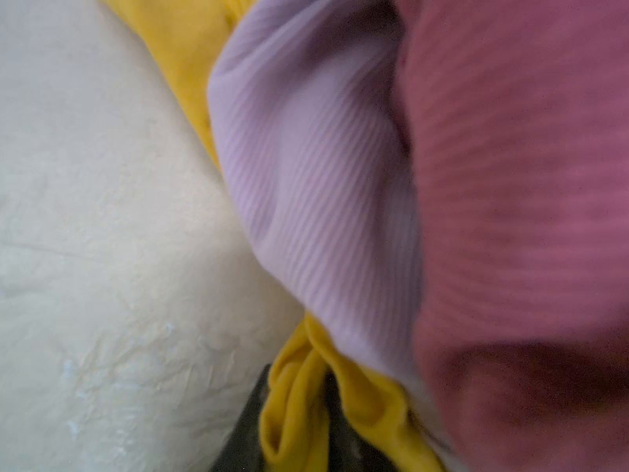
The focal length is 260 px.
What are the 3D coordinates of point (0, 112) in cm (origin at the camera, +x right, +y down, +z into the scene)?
(-10.9, -4.0, 8.6)

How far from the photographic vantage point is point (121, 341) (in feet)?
0.287

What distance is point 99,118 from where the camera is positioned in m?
0.095

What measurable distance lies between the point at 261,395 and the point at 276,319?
0.031 m

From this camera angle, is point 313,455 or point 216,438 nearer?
point 313,455

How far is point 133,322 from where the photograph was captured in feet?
0.293

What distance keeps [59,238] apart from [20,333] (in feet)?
0.096

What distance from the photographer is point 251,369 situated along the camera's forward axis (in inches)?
3.90

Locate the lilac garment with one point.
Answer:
(318,183)

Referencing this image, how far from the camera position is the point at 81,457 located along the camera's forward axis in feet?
0.260

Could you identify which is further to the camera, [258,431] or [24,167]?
[24,167]

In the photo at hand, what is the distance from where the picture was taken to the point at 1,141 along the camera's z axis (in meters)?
0.085

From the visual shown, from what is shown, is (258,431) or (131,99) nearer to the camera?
(258,431)

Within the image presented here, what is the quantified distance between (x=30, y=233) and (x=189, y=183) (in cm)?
5.2

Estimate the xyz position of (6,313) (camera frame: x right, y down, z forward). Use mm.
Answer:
(-97, 23, 79)

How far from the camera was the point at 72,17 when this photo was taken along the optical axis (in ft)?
0.321

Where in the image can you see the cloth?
(182, 54)

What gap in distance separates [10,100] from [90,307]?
7.4 cm

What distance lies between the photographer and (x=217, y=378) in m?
0.095
